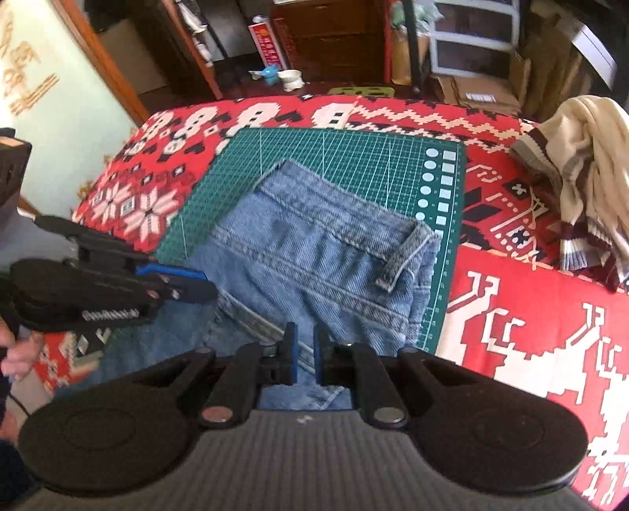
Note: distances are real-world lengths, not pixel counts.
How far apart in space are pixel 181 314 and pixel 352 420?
8.50 inches

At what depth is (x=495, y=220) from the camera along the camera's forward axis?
0.707 ft

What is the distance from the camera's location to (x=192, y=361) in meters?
0.08

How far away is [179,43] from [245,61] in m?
0.54

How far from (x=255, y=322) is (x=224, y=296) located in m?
0.04

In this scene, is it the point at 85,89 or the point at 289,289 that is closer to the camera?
the point at 289,289

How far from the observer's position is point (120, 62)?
182.6cm

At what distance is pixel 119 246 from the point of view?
0.18 metres

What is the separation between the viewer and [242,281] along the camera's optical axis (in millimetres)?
229

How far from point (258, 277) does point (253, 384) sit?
15.8cm

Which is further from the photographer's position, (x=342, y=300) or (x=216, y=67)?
(x=216, y=67)

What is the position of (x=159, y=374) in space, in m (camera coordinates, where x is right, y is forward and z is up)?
(-0.039, 0.069, -0.032)

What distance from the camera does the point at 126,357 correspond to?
23.1 centimetres

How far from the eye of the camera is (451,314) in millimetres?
191

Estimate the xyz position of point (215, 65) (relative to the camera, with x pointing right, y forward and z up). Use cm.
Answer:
(-63.0, 169.9, 139.0)

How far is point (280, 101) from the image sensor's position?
0.41 metres

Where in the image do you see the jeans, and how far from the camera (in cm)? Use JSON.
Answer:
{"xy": [315, 244], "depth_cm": 22.6}

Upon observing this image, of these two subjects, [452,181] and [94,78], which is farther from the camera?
[94,78]

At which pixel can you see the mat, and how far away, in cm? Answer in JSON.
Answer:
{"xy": [354, 157], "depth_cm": 29.6}
